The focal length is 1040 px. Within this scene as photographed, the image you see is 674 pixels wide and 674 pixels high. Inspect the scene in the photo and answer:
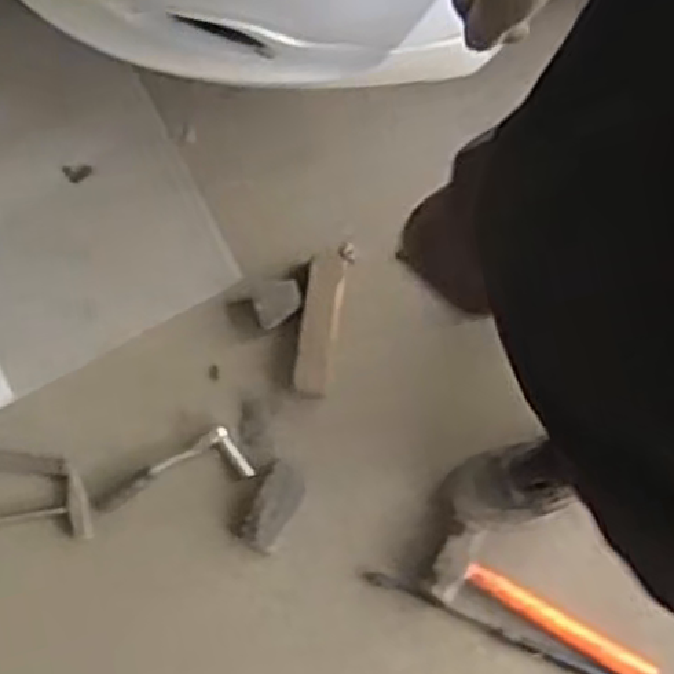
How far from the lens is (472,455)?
1.442m

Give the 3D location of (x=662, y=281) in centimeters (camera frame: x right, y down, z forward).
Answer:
(17.9, -3.1, 57.0)

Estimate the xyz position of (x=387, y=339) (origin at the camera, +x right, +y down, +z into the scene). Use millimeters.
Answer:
(71, 3, 1471)

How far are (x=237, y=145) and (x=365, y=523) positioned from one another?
568mm

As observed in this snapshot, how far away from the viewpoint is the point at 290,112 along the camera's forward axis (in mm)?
1500

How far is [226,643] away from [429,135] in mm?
765

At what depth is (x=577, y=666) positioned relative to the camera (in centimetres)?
135.9

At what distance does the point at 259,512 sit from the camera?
138.8 cm

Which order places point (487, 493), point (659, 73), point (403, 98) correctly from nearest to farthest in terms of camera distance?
point (659, 73)
point (487, 493)
point (403, 98)

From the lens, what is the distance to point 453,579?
1.344m

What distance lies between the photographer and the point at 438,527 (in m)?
1.410

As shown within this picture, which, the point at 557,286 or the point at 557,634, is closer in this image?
the point at 557,286

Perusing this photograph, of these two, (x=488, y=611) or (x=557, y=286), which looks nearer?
(x=557, y=286)

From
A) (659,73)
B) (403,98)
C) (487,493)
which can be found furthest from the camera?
(403,98)

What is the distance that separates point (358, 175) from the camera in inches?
58.82

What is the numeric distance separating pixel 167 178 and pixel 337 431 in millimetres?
441

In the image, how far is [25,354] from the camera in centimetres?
145.6

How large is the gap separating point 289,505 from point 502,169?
0.859 m

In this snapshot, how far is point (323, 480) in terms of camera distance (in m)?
1.413

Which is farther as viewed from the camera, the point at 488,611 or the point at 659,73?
the point at 488,611

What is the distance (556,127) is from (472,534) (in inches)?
33.52

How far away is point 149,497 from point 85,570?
0.128 meters

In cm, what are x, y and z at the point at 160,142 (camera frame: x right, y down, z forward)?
(-25.8, -28.4, 150.1)
